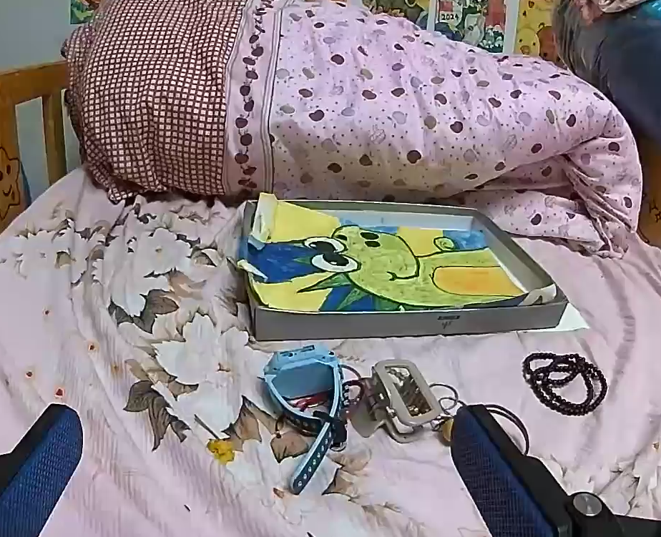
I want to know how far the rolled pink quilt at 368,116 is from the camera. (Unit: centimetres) Approx. 55.9 centimetres.
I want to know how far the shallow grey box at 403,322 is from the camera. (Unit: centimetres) Approx. 40.2 centimetres.
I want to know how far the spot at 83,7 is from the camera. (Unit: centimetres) Approx. 96.9 centimetres.
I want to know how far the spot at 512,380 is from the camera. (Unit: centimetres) Approx. 37.3 centimetres.
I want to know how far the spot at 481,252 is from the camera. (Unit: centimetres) Approx. 59.7 centimetres.
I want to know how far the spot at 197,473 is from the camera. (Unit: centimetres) Approx. 24.1 centimetres.
